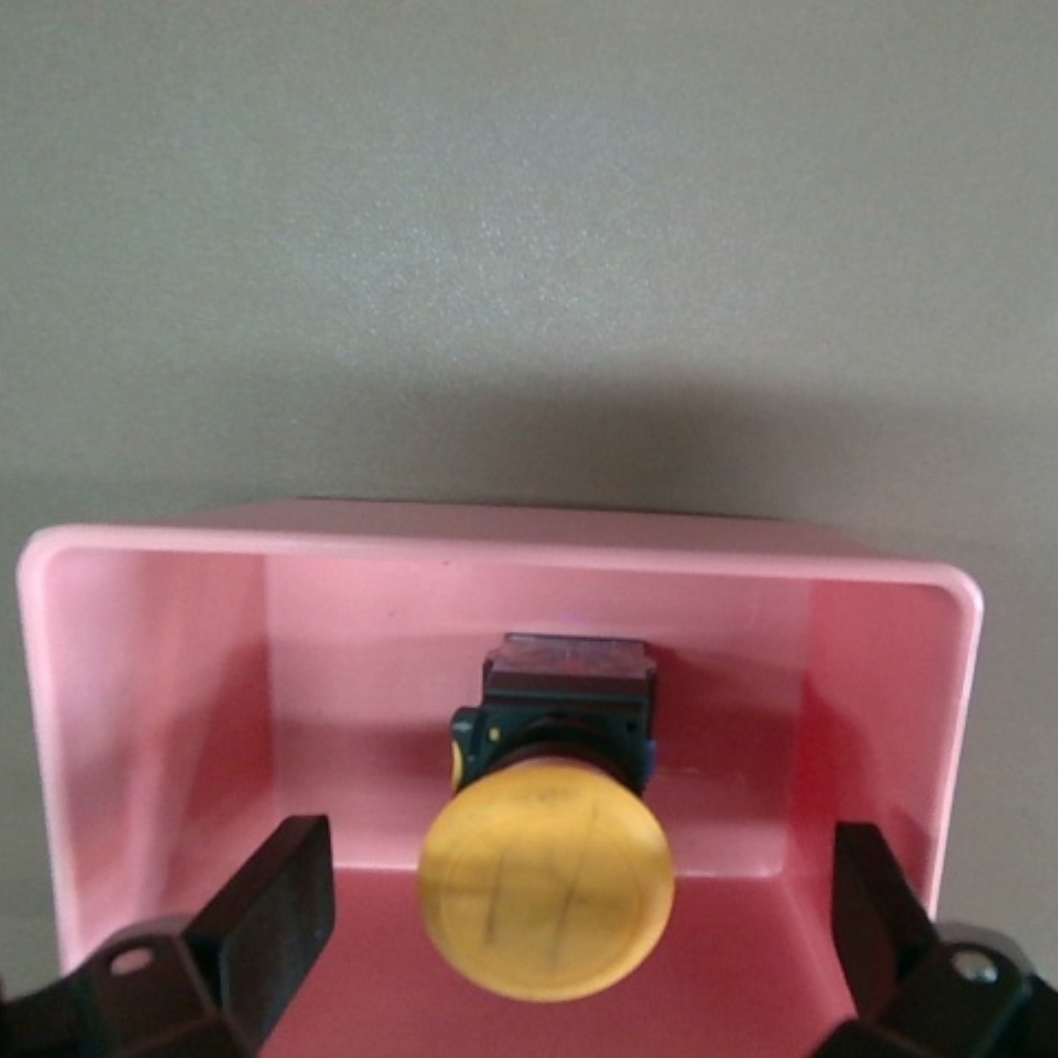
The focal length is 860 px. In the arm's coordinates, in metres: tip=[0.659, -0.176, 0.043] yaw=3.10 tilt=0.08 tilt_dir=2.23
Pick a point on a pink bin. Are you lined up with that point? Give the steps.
Pink bin: pixel (488, 538)
Spot straight below the gripper: (590, 842)
Gap right in the picture ≈ -0.014 m
Gap up in the picture ≈ 0.062 m
Picture right, in the arm's axes = (cos(yaw), sin(yaw)) = (cos(3.10), sin(3.10)) = (-0.999, 0.042)
Picture up, in the arm's axes = (-sin(yaw), cos(yaw)) = (-0.042, -0.999)
Move = gap right · picture right + gap up · picture up = -0.014 · (-0.999, 0.042) + 0.062 · (-0.042, -0.999) = (0.011, -0.063) m
Goal = tip + move = (0.659, -0.176) + (0.011, -0.063) = (0.670, -0.239) m
Length of the move = √(0.011² + (-0.063)²) = 0.064 m
Lined up (within 0.02 m)? 0.064 ≥ 0.02, so no
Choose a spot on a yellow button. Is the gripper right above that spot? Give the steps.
Yellow button: pixel (547, 887)
Spot straight below the gripper: (590, 842)
Gap right in the picture ≈ -0.006 m
Gap up in the picture ≈ 0.014 m (as if seen from straight overhead; perspective puts the point's pixel below the landing spot)
Picture right, in the arm's axes = (cos(yaw), sin(yaw)) = (cos(3.10), sin(3.10)) = (-0.999, 0.042)
Picture up, in the arm's axes = (-sin(yaw), cos(yaw)) = (-0.042, -0.999)
Move = gap right · picture right + gap up · picture up = -0.006 · (-0.999, 0.042) + 0.014 · (-0.042, -0.999) = (0.005, -0.014) m
Goal = tip + move = (0.659, -0.176) + (0.005, -0.014) = (0.664, -0.190) m
Length of the move = √(0.005² + (-0.014)²) = 0.015 m
Lined up (within 0.02 m)? 0.015 < 0.02, so yes
